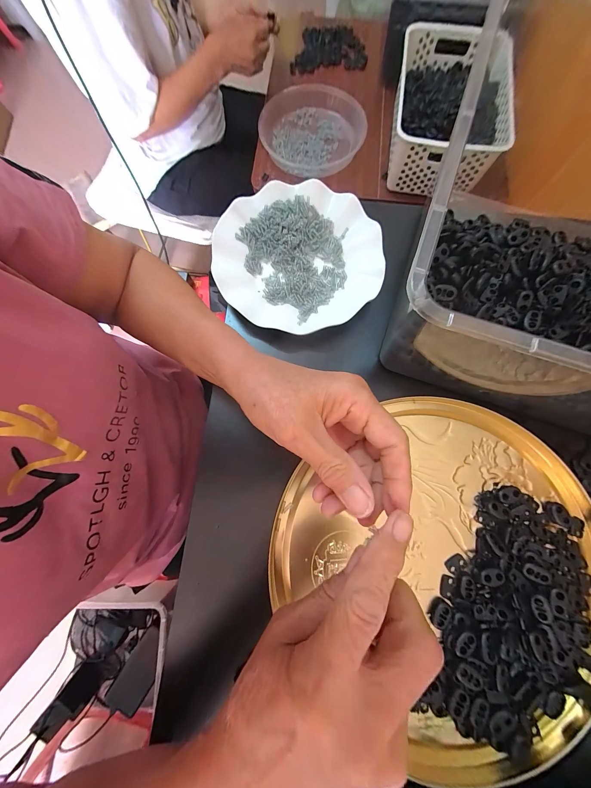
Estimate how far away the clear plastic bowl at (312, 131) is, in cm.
60.8
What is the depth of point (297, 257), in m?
0.285
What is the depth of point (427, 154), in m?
0.484
